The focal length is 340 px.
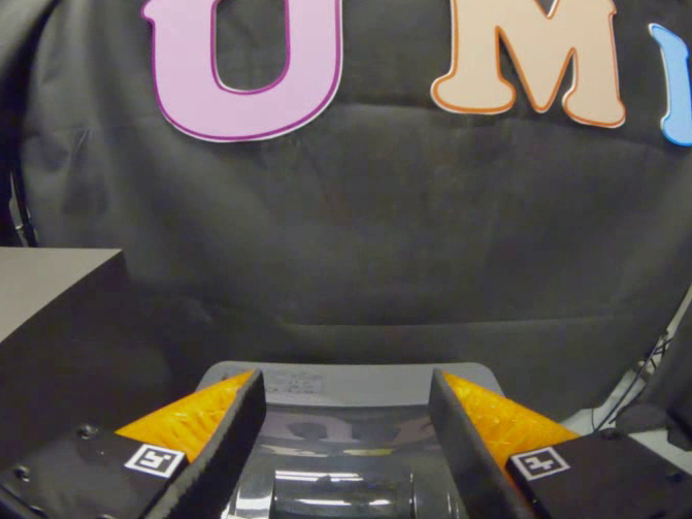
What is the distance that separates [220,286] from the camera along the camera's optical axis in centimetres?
52.6

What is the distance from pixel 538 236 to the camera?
0.441 metres

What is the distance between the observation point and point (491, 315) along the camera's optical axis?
512 millimetres

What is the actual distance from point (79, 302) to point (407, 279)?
0.411 m

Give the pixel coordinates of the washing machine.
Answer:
(341, 492)

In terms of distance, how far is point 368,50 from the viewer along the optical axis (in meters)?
0.319

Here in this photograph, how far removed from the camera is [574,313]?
515 millimetres

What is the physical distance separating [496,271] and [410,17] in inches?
16.52

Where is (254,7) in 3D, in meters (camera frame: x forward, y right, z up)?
(0.295, -0.120, 0.358)

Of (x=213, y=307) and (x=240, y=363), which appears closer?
(x=240, y=363)

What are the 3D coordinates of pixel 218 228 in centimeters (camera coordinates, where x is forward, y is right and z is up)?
(47.4, -19.0, 5.1)

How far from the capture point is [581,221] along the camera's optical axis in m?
0.427

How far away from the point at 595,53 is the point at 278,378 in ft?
2.188

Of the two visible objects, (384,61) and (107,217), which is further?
(107,217)

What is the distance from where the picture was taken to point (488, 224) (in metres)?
0.435

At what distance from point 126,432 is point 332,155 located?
390mm

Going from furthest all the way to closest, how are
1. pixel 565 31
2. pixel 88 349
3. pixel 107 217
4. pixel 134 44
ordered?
1. pixel 107 217
2. pixel 134 44
3. pixel 565 31
4. pixel 88 349

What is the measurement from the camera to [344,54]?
32.4cm
